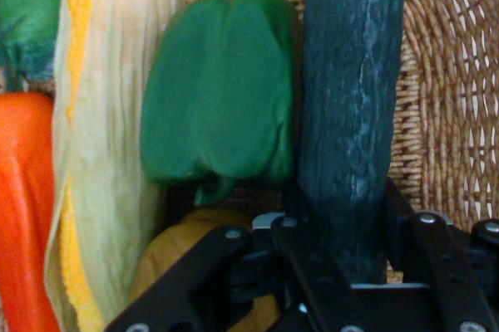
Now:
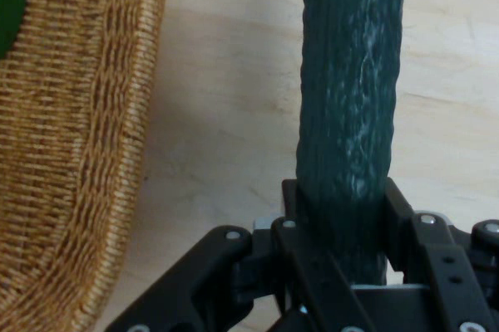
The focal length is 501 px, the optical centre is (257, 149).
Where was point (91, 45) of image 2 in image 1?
[409, 139]
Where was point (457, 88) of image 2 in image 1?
out of view
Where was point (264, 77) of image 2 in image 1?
out of view
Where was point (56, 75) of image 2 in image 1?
hidden
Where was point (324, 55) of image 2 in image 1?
moved
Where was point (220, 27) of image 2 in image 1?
out of view
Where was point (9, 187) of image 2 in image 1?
hidden
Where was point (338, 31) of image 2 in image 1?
moved
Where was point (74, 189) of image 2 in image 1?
hidden
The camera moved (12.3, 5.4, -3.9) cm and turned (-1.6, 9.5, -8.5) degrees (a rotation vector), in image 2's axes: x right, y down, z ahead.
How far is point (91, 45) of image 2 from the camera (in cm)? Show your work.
Same point in image 1: (409, 139)
Lens distortion: small
With the camera's turn undone = (409, 139) rotated by (1.6, -9.5, 8.5) degrees = (323, 141)
Disparity in x = 323 - 91 = 232 px
Pixels from centre = 323 - 257 = 66 px
Depth = (focal length * move right - pixels from centre * move ahead) / disparity = (501 * 12.3 - 66 * (-3.9)) / 232 = (6162.3 - (-257.4)) / 232 = 6419.7 / 232 = 27.7 cm
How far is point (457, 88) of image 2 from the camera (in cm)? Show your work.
Same point in image 1: out of view, so can't triangulate
Depth ≈ 28.3 cm
